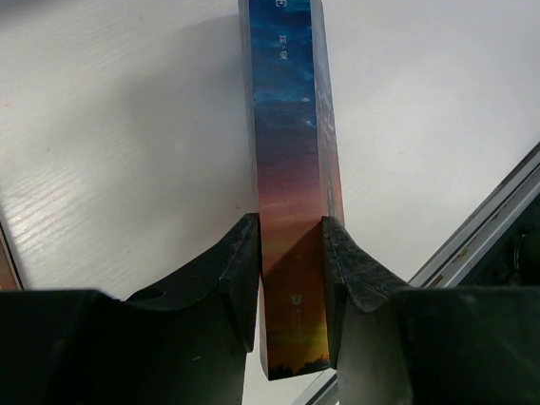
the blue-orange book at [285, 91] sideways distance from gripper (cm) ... 0.2 left
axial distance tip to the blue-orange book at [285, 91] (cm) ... 3.1
